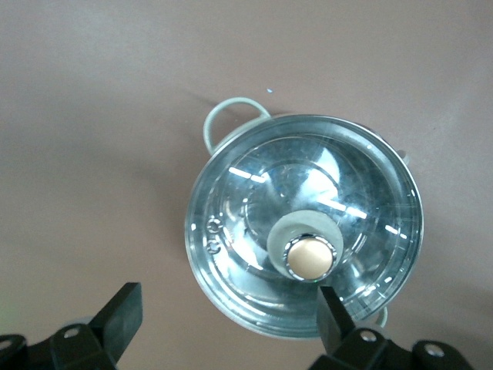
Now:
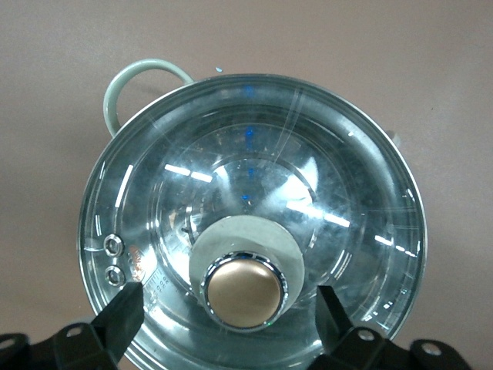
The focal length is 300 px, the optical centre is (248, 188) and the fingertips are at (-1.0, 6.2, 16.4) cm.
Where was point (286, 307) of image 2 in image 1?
[334, 267]
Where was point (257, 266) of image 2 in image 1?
[318, 242]
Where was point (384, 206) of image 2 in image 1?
[394, 205]
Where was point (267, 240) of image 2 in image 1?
[321, 227]
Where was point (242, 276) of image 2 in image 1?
[309, 249]
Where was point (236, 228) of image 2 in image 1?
[302, 218]
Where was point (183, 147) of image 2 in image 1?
[247, 156]
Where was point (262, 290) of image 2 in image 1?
[321, 258]
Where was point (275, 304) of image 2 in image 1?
[329, 265]
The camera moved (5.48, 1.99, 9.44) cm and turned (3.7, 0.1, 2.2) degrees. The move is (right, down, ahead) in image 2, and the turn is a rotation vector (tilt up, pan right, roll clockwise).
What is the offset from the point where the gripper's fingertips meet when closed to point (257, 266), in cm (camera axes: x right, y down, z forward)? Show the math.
Same point in image 1: (318, 242)
Lens distortion: small
Corrected for the turn = (318, 242) rotated by (-3.7, -0.1, -2.2) degrees = (321, 259)
Shift in x = 321 - 257 = 64 px
Pixels from centre = 321 - 248 = 73 px
Depth = (focal length * move right - pixels from centre * move ahead) / shift = (300 * 5.48 - 73 * 9.44) / 64 = (1644 - 689.12) / 64 = 954.88 / 64 = 14.9 cm
Right of the camera = (x - centre x) * depth / focal length = (257 - 248) * 14.9 / 300 = 0.4 cm
Down from the camera = (y - centre y) * depth / focal length = (266 - 188) * 14.9 / 300 = 3.9 cm
Offset = (right, down, depth) - fingertips = (0.4, 3.9, 14.9) - (-1.0, 6.2, 16.4) = (1.4, -2.3, -1.5) cm
Between the fingers? no
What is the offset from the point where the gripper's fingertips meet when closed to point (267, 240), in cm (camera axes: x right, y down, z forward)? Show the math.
Same point in image 1: (321, 227)
Lens distortion: small
Corrected for the turn = (321, 227) rotated by (-3.7, -0.1, -2.2) degrees = (323, 244)
Shift in x = 323 - 267 = 56 px
Pixels from centre = 323 - 248 = 75 px
Depth = (focal length * move right - pixels from centre * move ahead) / shift = (300 * 5.48 - 75 * 9.44) / 56 = (1644 - 708) / 56 = 936 / 56 = 16.7 cm
Right of the camera = (x - centre x) * depth / focal length = (267 - 248) * 16.7 / 300 = 1.1 cm
Down from the camera = (y - centre y) * depth / focal length = (240 - 188) * 16.7 / 300 = 2.9 cm
Offset = (right, down, depth) - fingertips = (1.1, 2.9, 16.7) - (-1.0, 6.2, 16.4) = (2.1, -3.3, 0.3) cm
Between the fingers? no
